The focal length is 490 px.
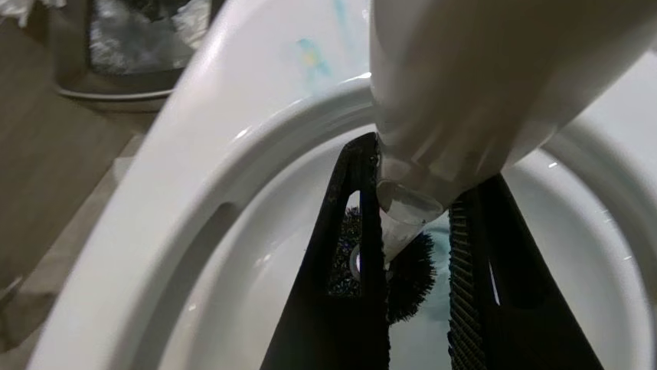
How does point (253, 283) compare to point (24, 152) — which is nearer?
point (253, 283)

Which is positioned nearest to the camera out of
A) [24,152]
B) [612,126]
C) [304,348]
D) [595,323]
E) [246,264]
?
[304,348]

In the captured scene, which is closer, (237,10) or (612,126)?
(612,126)

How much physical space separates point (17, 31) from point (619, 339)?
0.623 meters

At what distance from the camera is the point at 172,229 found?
0.280 m

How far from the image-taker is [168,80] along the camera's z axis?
1.449ft

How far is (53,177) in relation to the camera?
699mm

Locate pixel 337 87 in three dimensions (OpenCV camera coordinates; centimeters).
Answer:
(0.5, -5.5, 27.8)

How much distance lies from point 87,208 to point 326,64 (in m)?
0.623

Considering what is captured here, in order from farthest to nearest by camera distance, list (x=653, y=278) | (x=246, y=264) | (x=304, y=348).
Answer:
(x=246, y=264), (x=653, y=278), (x=304, y=348)

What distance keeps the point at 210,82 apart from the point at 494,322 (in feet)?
0.816

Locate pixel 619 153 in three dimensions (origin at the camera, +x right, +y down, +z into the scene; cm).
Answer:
(14.9, -1.6, 24.2)

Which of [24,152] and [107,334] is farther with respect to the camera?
[24,152]

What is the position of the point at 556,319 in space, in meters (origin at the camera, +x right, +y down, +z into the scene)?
(0.036, 0.021, 0.075)

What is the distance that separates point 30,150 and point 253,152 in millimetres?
481

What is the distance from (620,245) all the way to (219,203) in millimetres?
247

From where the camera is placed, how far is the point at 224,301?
353mm

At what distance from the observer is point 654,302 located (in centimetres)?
27.7

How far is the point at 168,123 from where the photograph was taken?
29.2cm

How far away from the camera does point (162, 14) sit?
54.9 cm

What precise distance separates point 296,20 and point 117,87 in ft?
0.772

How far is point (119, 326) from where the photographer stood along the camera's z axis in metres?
0.275

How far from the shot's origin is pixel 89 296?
279mm
